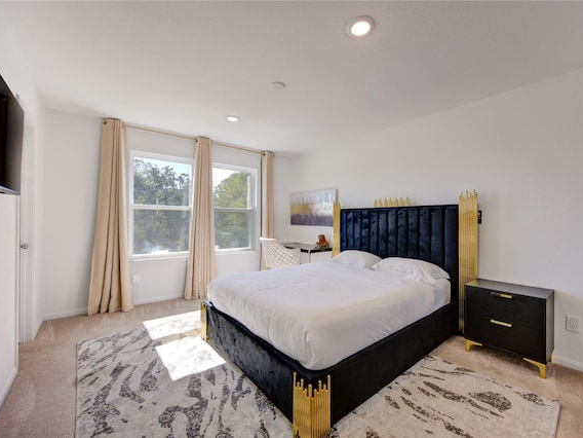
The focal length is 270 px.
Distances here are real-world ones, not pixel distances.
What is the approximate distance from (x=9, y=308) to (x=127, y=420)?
125 centimetres

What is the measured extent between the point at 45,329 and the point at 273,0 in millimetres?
3792

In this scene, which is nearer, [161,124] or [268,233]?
[161,124]

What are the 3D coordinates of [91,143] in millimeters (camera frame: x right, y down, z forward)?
(-2528, -958, 3472)

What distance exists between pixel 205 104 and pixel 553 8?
2844 millimetres

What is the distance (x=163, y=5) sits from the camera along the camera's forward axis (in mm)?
1594

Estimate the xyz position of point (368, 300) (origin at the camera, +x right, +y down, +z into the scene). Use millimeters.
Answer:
(570, 596, 1930)

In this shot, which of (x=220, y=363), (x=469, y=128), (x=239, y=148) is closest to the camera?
(x=220, y=363)

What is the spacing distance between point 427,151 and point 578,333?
7.01 feet

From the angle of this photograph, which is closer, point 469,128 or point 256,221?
point 469,128

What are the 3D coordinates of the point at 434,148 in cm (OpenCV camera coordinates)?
(167, -82, 305)

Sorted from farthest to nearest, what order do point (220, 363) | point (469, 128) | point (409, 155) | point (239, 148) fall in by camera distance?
point (239, 148)
point (409, 155)
point (469, 128)
point (220, 363)

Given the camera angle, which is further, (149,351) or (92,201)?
(92,201)

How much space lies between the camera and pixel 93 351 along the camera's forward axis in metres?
2.46

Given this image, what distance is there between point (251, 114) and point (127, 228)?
2301mm

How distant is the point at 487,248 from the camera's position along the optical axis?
263 cm

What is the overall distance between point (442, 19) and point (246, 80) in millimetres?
1554

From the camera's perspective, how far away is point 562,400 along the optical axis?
174 cm

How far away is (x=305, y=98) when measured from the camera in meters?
2.73

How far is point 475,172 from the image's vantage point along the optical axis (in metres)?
2.72

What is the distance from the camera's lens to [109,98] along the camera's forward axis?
9.41ft

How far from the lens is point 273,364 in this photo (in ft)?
5.51

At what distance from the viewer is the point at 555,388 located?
1.86 metres
